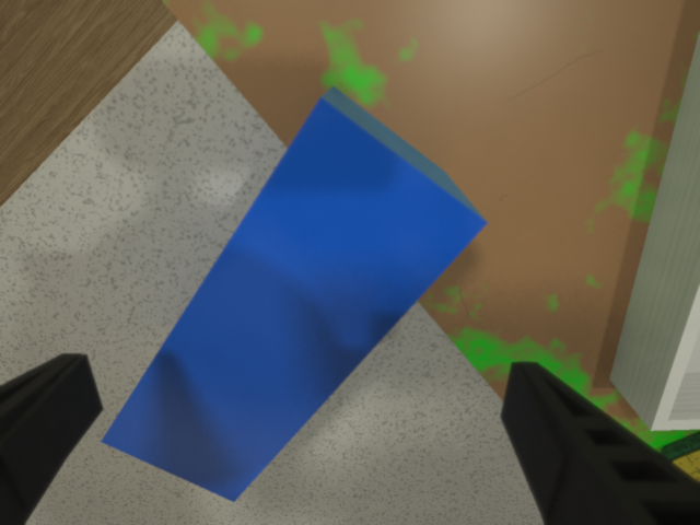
Of the two, the spot at pixel (400, 307) and the spot at pixel (477, 476), which one is farther back?
Answer: The spot at pixel (477, 476).
Of the two, the spot at pixel (38, 517) and the block at (295, 299), which one is farther back?
Answer: The spot at pixel (38, 517).
Of the two, the spot at pixel (365, 305) and the spot at pixel (221, 86), which one is farther back?
Answer: The spot at pixel (221, 86).
